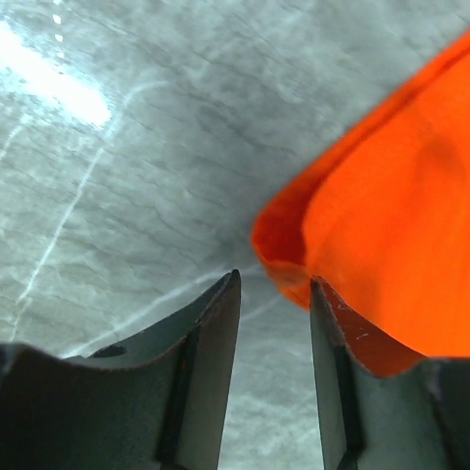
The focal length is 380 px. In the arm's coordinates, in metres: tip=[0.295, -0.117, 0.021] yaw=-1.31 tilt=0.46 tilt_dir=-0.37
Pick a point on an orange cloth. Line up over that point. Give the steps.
Orange cloth: pixel (450, 217)
Where the gripper would land: (267, 266)
Offset right in the image ≈ 0.081 m
Offset up in the image ≈ 0.014 m
Image right, in the arm's axes = (cos(yaw), sin(yaw)) = (cos(-1.31), sin(-1.31)) = (0.258, -0.966)
Image up, in the arm's axes = (-sin(yaw), cos(yaw)) = (0.966, 0.258)
Move = offset right × image right + offset up × image up = 0.081 × (0.258, -0.966) + 0.014 × (0.966, 0.258) = (0.034, -0.075) m
Goal = tip + move = (0.295, -0.117) + (0.034, -0.075) = (0.329, -0.192) m
Distance to move = √(0.034² + (-0.075)²) = 0.082 m
Already lined up (within 0.02 m)? 0.082 ≥ 0.02, so no
